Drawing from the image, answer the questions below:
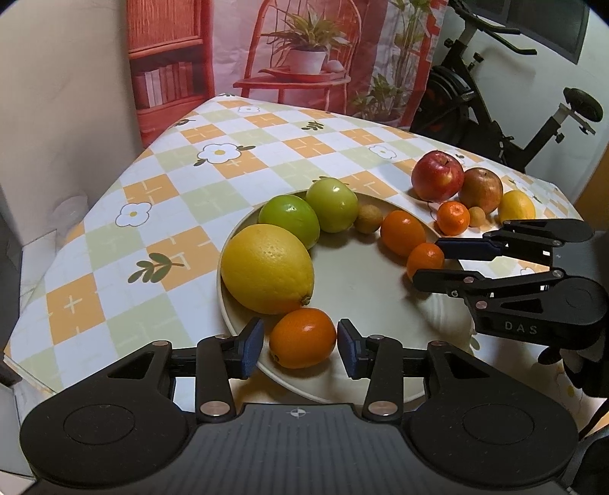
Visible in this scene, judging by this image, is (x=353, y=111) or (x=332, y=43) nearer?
(x=332, y=43)

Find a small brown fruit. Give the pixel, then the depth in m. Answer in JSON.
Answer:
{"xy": [368, 217], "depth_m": 0.240}

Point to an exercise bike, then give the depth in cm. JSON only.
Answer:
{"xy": [474, 96], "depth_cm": 99.8}

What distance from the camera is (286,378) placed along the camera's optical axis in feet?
0.507

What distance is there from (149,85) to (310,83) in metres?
0.516

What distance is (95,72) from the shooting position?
0.583m

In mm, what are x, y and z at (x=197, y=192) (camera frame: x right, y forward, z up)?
(-107, 281, 68)

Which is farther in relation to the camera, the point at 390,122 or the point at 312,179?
the point at 390,122

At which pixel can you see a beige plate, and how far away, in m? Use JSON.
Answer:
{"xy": [380, 297], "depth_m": 0.216}

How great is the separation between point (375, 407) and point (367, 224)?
0.197 metres

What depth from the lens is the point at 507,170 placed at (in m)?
0.472

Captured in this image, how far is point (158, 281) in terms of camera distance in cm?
20.5

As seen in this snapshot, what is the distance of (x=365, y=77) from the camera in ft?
3.003

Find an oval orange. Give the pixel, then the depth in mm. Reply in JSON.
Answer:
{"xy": [302, 342], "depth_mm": 140}

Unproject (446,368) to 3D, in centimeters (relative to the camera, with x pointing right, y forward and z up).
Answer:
(4.5, 7.3, -3.4)

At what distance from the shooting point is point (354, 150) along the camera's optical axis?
0.385m

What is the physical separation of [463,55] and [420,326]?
1452 millimetres

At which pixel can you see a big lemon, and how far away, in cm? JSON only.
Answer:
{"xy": [266, 272], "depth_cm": 16.0}

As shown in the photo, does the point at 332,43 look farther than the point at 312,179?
Yes

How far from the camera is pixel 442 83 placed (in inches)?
42.48

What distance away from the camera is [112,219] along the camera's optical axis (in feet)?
0.798

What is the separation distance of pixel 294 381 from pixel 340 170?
0.265 m
